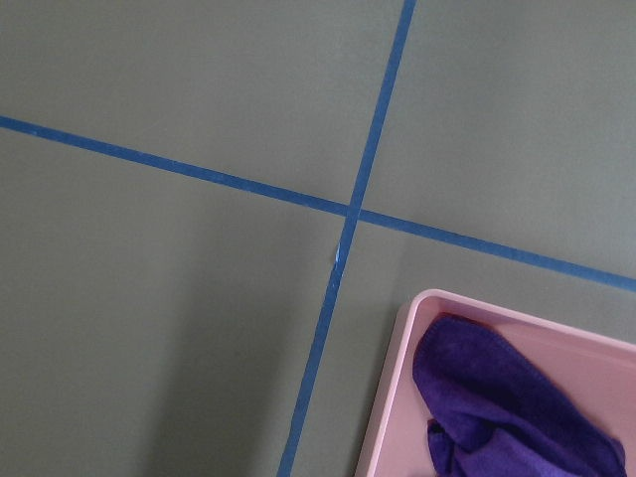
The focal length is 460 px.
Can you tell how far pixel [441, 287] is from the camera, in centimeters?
From the lens, pixel [441, 287] is about 38.3 cm away.
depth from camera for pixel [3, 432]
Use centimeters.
From where the picture was taken, pixel [3, 432] is about 37.6 cm away.
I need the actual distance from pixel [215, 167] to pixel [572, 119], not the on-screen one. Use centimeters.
The distance from pixel [215, 167] to pixel [572, 119] is 31.2 cm.
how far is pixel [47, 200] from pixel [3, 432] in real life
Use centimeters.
In the real scene, pixel [3, 432] and pixel [47, 200] are separated by 19.6 cm, point to point.
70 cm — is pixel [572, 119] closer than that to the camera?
Yes.
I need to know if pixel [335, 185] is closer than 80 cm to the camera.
Yes.
